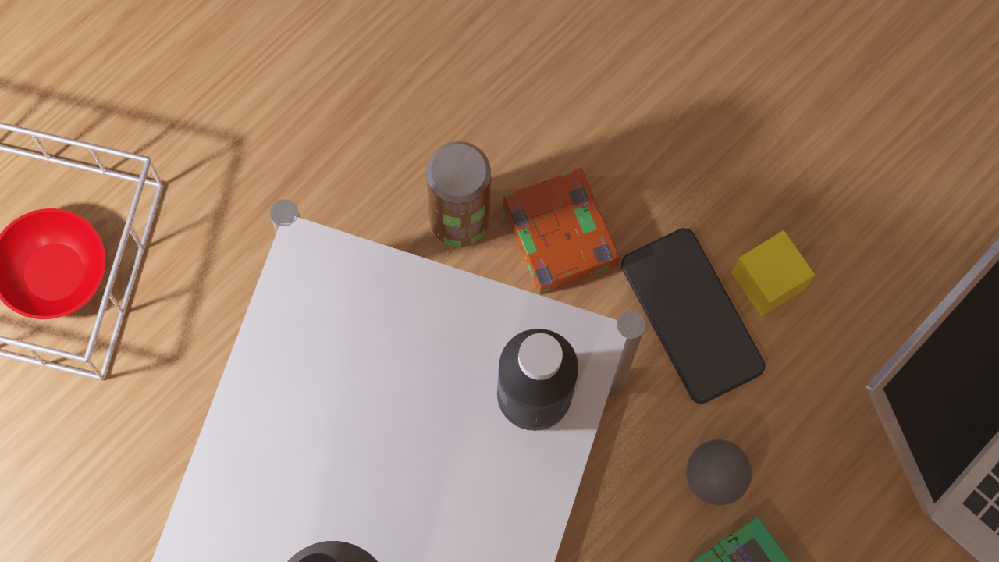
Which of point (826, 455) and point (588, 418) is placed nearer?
point (588, 418)

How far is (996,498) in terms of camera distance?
158.9cm

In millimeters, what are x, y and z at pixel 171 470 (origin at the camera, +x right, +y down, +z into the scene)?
(-279, 161, 1596)

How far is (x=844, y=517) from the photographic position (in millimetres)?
1594

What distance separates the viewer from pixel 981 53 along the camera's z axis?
1.712 metres

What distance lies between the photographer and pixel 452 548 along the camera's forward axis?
1.378 m

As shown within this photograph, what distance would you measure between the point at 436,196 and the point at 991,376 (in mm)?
482

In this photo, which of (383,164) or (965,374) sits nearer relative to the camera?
(965,374)

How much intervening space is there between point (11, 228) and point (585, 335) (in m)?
0.533

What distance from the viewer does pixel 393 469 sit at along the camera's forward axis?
4.572 feet

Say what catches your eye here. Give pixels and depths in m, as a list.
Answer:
- box (560,230): 1.631 m
- bowl (49,263): 1.640 m

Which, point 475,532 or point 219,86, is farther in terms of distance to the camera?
point 219,86

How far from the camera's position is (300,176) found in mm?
1669

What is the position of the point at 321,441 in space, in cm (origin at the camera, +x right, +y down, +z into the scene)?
(-13.3, 11.9, 139.8)

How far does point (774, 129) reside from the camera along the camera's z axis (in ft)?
5.539

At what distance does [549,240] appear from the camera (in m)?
1.629

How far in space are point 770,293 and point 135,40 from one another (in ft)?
2.016

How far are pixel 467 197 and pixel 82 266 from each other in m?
0.361
